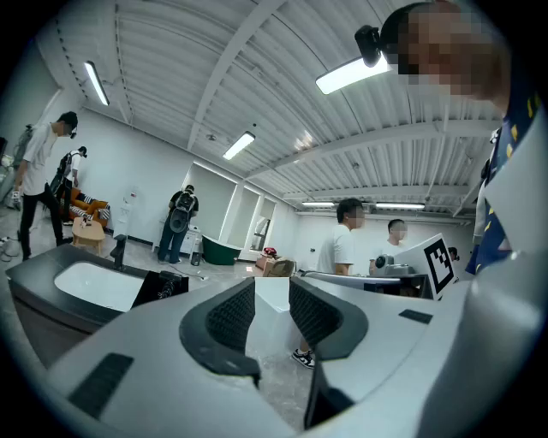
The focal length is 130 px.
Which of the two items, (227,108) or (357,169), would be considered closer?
(227,108)

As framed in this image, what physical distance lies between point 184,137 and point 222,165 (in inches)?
52.87

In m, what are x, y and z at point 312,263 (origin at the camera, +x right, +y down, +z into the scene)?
(1.679, 1.932, 4.979)

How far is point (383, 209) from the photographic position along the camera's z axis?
3.60 m

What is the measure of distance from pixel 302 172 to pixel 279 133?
4.376ft

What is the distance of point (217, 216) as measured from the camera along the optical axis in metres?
4.01

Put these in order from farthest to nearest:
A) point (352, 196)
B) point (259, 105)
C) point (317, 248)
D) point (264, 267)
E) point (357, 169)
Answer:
point (317, 248) → point (264, 267) → point (352, 196) → point (357, 169) → point (259, 105)

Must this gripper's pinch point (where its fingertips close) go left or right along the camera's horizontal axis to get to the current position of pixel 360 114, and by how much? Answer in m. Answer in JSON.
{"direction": "right", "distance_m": 1.173}

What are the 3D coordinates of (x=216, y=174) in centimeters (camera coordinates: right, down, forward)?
(-179.1, -132.7, 386.0)

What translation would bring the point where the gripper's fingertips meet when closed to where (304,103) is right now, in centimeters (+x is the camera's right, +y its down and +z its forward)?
(43.2, -159.0, 128.1)

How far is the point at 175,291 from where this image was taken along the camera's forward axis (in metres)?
0.51

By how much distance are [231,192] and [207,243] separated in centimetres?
192.0

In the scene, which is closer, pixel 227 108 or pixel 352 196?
pixel 227 108

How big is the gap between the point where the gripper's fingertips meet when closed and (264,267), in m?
4.21

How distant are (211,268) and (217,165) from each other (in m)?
3.08

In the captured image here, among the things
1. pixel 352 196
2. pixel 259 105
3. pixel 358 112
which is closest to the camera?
pixel 358 112

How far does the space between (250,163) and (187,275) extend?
10.479ft

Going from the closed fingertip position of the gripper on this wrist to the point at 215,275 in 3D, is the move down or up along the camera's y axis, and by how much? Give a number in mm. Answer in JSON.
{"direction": "down", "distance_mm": 1272}

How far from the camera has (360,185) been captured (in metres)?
2.90

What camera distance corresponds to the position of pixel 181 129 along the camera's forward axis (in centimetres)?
239.3

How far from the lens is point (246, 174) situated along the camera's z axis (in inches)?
164.69

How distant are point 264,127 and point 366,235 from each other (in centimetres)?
426.8

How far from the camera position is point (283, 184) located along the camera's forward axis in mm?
4321

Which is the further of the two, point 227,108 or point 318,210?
point 318,210

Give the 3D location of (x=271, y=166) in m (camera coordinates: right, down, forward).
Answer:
(-0.024, -1.253, 3.120)

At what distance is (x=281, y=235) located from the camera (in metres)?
5.62

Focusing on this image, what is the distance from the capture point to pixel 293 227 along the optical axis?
6004 mm
